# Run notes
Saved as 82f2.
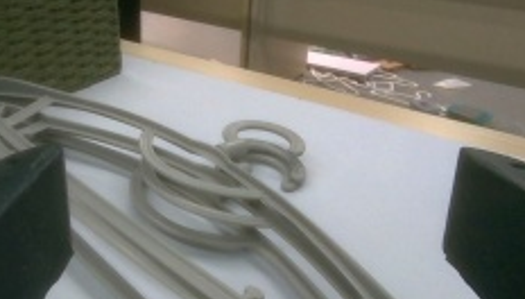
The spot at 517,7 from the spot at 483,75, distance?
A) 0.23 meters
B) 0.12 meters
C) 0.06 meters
A) 0.23 meters

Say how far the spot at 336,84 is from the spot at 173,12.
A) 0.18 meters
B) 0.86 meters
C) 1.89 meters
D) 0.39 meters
B) 0.86 meters

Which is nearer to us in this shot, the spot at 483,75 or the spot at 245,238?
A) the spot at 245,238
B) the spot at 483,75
A) the spot at 245,238

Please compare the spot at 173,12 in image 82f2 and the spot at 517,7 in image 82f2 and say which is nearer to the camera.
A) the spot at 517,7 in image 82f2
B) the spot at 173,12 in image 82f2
A) the spot at 517,7 in image 82f2

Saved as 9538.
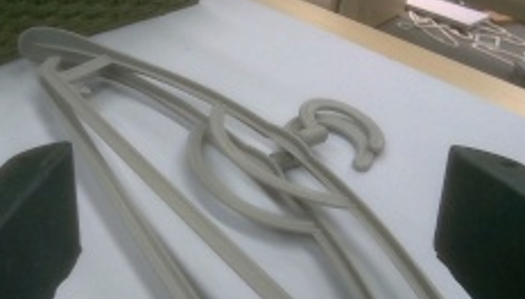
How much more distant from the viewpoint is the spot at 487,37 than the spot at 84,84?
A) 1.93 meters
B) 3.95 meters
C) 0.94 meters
A) 1.93 meters

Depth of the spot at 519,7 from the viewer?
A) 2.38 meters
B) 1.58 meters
B) 1.58 meters

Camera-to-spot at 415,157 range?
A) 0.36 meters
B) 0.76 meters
A) 0.36 meters

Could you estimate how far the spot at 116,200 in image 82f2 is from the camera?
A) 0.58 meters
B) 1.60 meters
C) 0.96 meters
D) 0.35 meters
D) 0.35 meters

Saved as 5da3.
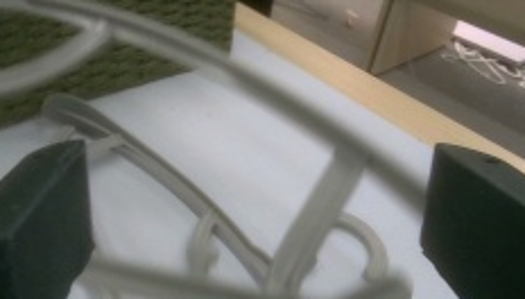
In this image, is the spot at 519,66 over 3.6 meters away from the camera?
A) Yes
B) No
B) No

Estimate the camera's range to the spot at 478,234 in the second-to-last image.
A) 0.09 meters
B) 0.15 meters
A) 0.09 meters

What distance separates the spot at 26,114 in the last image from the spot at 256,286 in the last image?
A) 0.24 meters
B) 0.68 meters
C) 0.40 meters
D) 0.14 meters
A) 0.24 meters

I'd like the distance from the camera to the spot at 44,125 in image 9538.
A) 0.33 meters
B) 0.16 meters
A) 0.33 meters

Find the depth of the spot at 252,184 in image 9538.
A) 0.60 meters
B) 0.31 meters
B) 0.31 meters

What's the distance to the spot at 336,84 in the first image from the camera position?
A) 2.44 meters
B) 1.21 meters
A) 2.44 meters

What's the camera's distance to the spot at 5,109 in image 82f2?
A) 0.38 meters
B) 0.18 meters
A) 0.38 meters

